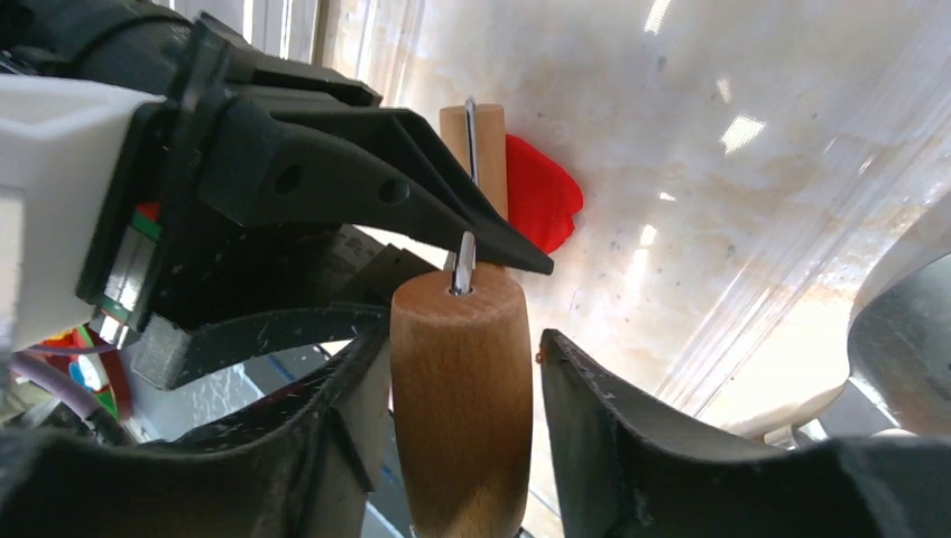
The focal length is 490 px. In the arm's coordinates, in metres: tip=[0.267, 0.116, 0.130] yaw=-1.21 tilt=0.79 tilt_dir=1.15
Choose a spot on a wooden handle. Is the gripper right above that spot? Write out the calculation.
Wooden handle: pixel (460, 346)
Spot straight below the gripper: (606, 248)
Gap right in the picture ≈ 0.022 m (measured in the arm's xy plane; from this camera angle, the point appears left of the landing spot)
Gap up in the picture ≈ 0.018 m (measured in the arm's xy plane; from this camera angle, the point appears below the landing spot)
Picture right, in the arm's axes = (cos(yaw), sin(yaw)) = (cos(-1.21), sin(-1.21)) = (0.353, -0.936)
Picture up, in the arm's axes = (-sin(yaw), cos(yaw)) = (0.936, 0.353)
Move = gap right · picture right + gap up · picture up = 0.022 · (0.353, -0.936) + 0.018 · (0.936, 0.353) = (0.025, -0.014) m
New position = tip + move = (0.267, 0.116) + (0.025, -0.014) = (0.292, 0.102) m
Length of the move = √(0.025² + (-0.014)²) = 0.029 m
Lined up (within 0.02 m)? 0.029 ≥ 0.02, so no
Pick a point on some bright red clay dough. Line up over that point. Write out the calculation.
Bright red clay dough: pixel (546, 198)
Spot straight below the gripper: (606, 248)
Gap right in the picture ≈ -0.031 m
Gap up in the picture ≈ 0.022 m
Picture right, in the arm's axes = (cos(yaw), sin(yaw)) = (cos(-1.21), sin(-1.21)) = (0.353, -0.936)
Picture up, in the arm's axes = (-sin(yaw), cos(yaw)) = (0.936, 0.353)
Move = gap right · picture right + gap up · picture up = -0.031 · (0.353, -0.936) + 0.022 · (0.936, 0.353) = (0.010, 0.037) m
New position = tip + move = (0.267, 0.116) + (0.010, 0.037) = (0.277, 0.153) m
Length of the move = √(0.010² + 0.037²) = 0.038 m
Lined up before the move (within 0.02 m)? 0.038 ≥ 0.02, so no
